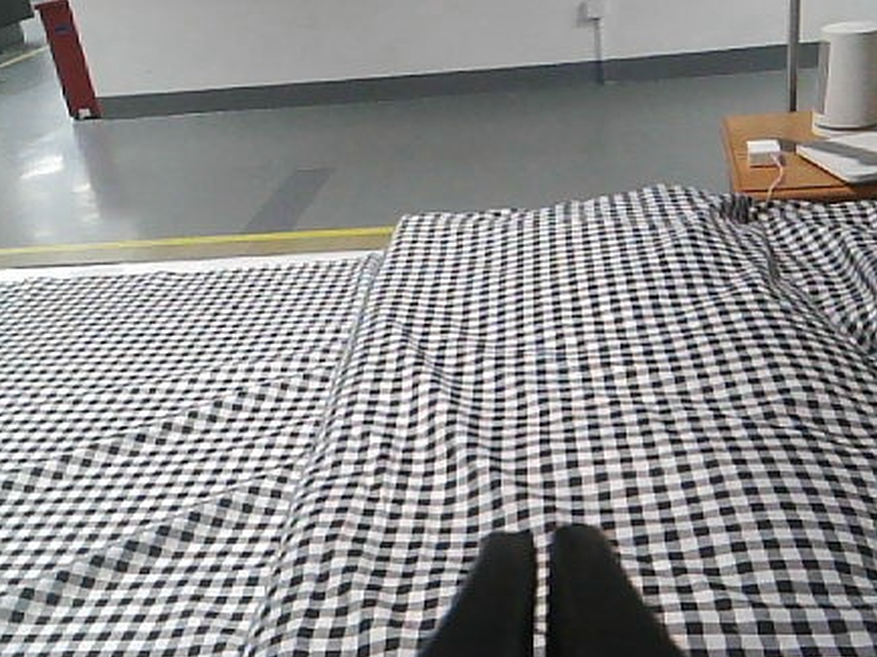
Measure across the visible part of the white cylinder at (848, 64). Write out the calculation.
Real size ≈ 18.8 cm
Edges: (848, 23), (848, 130)
Size in the image = 130 − 23 = 107 px
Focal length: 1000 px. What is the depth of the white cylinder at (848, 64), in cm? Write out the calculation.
Distance from the camera = focal length × real size ÷ size in the image = 1000 × 18.8 ÷ 107 = 175.7 cm
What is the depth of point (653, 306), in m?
1.065
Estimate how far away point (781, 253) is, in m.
1.286
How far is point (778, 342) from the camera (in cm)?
96.1
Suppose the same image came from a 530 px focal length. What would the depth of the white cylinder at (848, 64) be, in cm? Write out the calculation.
Distance from the camera = focal length × real size ÷ size in the image = 530 × 18.8 ÷ 107 = 93.1 cm
